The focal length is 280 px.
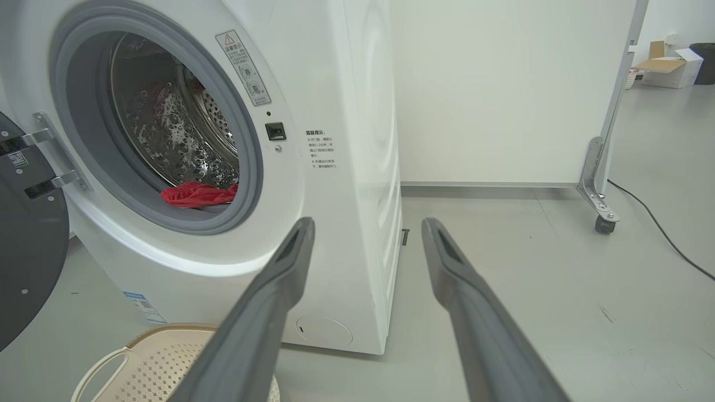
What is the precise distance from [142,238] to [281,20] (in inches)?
17.76

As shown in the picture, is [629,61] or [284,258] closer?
[284,258]

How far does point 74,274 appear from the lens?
89.4cm

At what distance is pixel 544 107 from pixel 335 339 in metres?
0.812

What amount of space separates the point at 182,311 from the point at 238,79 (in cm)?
49.9

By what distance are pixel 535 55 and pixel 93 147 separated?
3.159 feet

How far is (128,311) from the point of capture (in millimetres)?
709

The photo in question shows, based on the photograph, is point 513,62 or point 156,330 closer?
point 156,330

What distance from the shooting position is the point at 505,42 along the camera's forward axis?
0.679 m

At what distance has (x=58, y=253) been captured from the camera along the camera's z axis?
0.420 metres

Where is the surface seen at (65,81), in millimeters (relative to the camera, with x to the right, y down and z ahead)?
(-387, -185, 349)

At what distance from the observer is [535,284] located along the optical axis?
0.633m

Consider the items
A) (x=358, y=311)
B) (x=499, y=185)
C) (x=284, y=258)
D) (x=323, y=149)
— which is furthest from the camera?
(x=499, y=185)

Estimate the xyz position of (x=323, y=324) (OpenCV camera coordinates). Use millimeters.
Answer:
(-54, 188, 488)

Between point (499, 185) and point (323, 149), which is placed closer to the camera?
point (323, 149)

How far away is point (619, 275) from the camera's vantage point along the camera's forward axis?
615mm

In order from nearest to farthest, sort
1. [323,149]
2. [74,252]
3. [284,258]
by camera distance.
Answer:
[284,258]
[323,149]
[74,252]

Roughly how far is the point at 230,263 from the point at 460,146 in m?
0.733

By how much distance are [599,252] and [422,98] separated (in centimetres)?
63.5

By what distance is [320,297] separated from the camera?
0.444 m

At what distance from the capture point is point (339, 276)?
408mm

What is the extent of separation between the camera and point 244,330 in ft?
0.204

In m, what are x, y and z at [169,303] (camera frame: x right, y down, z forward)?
(-0.383, 0.176, 0.562)
